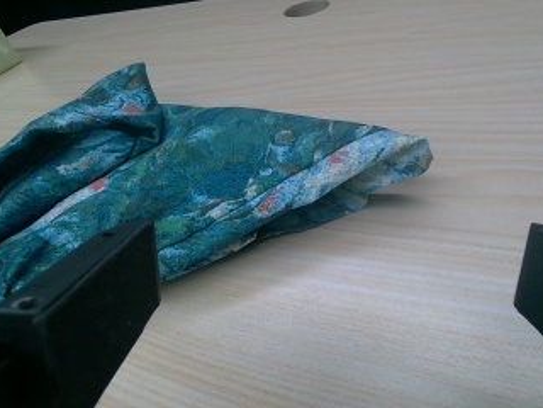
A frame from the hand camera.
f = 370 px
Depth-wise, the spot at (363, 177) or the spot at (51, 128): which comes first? the spot at (363, 177)
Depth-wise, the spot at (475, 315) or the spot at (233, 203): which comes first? the spot at (475, 315)
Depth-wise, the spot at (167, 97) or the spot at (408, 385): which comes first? the spot at (408, 385)
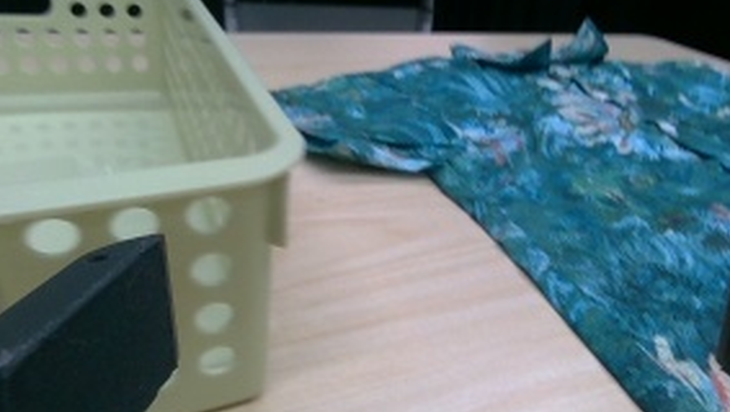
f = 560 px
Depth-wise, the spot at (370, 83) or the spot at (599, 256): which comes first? the spot at (599, 256)
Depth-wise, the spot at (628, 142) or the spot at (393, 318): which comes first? the spot at (393, 318)
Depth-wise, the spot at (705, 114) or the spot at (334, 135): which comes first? the spot at (334, 135)
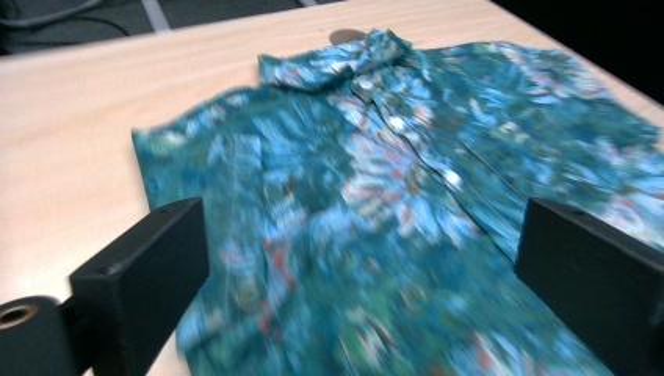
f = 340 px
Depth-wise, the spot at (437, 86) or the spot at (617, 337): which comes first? the spot at (617, 337)
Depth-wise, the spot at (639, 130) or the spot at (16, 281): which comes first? the spot at (16, 281)
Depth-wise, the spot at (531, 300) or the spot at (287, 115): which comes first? the spot at (531, 300)
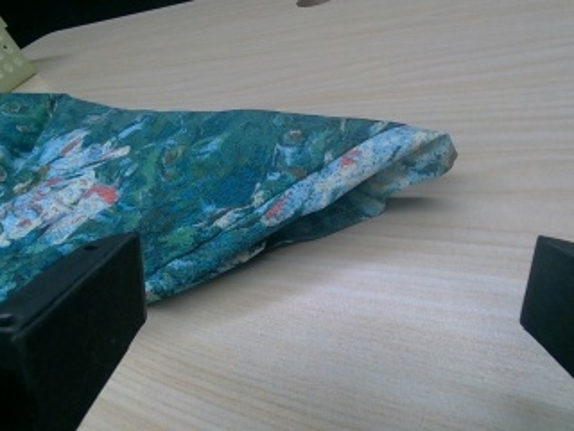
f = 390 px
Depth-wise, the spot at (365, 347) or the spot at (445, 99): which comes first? the spot at (365, 347)
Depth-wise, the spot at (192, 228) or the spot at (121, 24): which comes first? the spot at (192, 228)
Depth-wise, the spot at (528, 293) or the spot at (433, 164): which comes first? the spot at (528, 293)
